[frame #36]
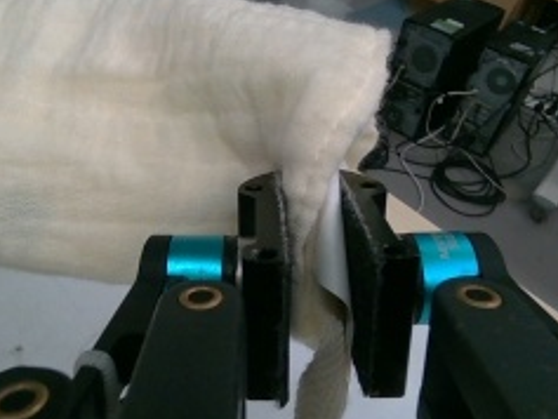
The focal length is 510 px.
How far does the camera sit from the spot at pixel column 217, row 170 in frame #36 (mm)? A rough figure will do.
118
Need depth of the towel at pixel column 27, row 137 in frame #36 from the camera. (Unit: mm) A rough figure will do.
122
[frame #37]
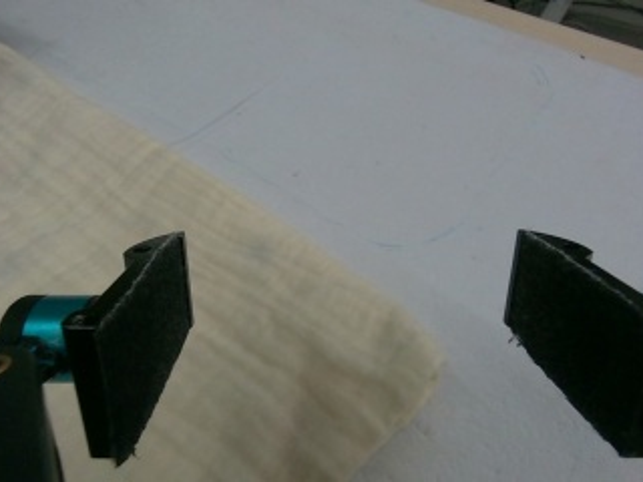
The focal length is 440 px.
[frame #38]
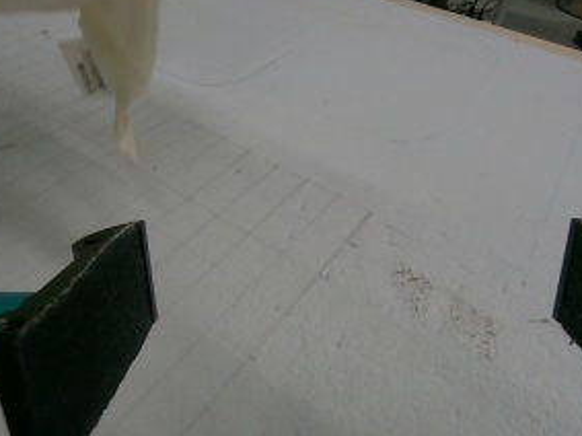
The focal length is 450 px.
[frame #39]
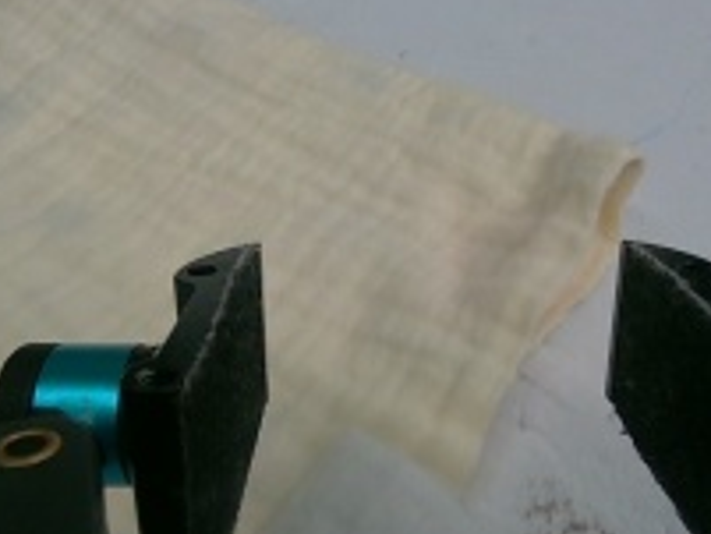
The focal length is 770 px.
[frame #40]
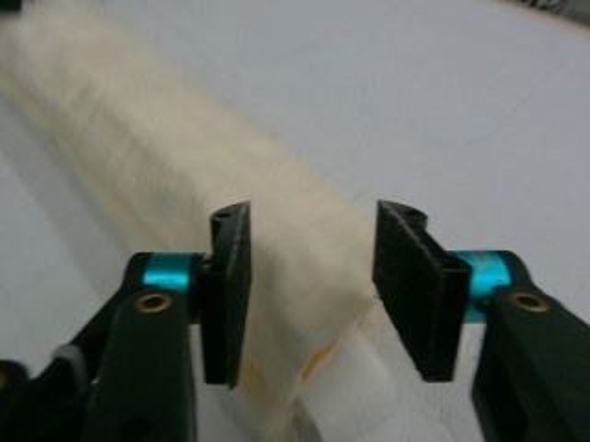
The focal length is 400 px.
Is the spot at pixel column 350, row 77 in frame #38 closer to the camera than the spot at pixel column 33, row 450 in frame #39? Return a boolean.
False
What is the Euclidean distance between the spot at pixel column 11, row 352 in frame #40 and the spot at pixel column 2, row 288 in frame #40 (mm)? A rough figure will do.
29
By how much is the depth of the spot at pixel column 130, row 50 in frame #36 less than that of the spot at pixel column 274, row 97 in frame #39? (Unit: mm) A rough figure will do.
91
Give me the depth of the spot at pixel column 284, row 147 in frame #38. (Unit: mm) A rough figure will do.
258
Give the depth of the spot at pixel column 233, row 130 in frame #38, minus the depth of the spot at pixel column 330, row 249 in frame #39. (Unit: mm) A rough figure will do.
85
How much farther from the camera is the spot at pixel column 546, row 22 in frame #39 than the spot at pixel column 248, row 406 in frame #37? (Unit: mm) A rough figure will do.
96
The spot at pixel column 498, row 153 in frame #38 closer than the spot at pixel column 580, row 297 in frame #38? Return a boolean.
False
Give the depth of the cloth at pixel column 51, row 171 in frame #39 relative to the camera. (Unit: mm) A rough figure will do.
197
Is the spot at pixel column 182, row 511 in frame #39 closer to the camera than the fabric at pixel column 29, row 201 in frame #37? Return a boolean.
True
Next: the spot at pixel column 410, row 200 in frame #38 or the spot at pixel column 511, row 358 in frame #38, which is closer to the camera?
spot at pixel column 511, row 358 in frame #38
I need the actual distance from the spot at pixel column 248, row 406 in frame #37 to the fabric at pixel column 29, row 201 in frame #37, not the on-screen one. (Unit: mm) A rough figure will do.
142
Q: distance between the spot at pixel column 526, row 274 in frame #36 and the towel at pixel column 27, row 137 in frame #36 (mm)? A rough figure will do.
1415
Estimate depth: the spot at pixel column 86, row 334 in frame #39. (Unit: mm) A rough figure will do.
165
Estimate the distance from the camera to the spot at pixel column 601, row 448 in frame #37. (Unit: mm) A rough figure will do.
141
